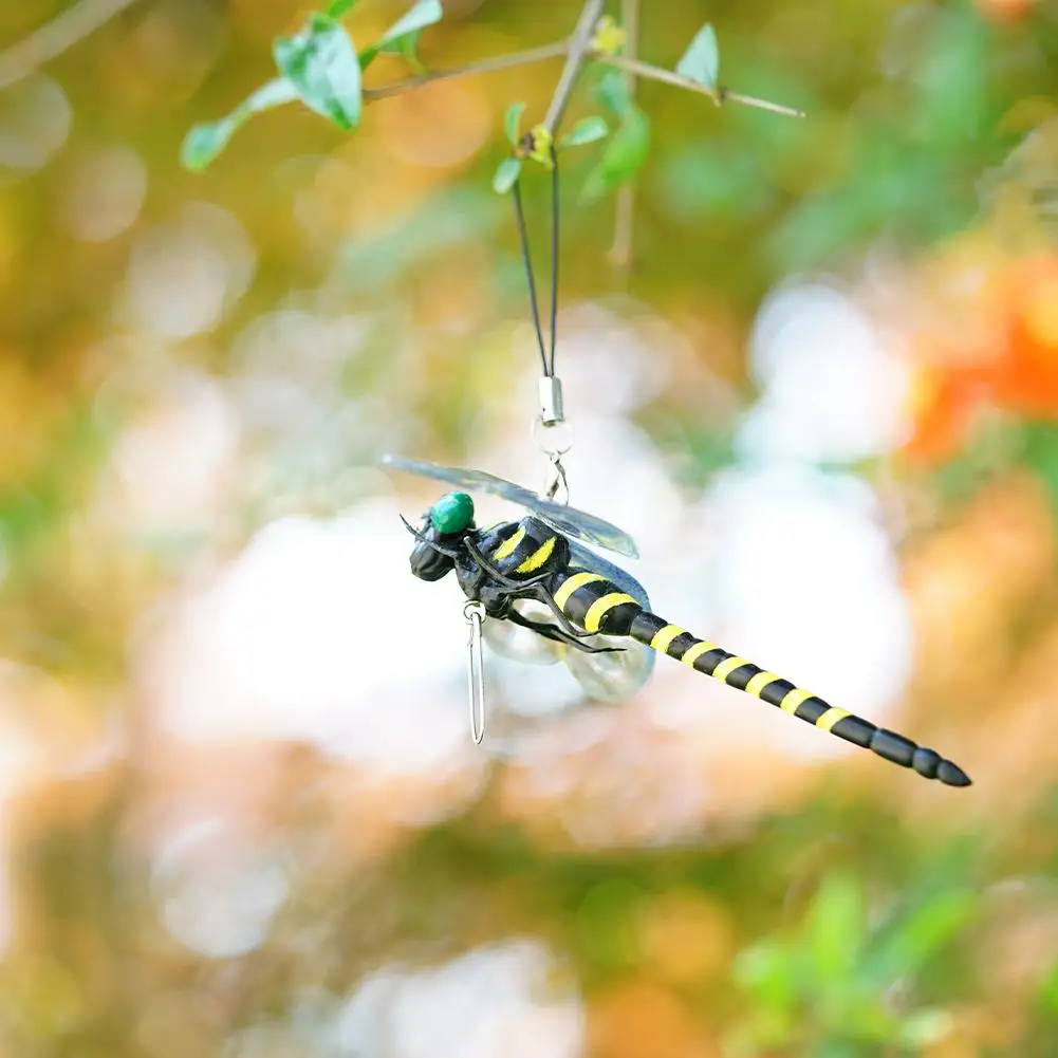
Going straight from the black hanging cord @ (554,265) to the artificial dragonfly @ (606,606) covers 6.5 centimeters.
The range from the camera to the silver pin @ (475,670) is 30.0 centimeters.
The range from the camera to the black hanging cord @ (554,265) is 31.1 centimeters.
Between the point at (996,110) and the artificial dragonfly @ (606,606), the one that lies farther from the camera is the point at (996,110).
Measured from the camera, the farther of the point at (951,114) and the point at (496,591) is the point at (951,114).
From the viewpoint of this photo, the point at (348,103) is 28.4 centimeters away.
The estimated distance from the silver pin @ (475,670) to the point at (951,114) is 22.1 centimeters.
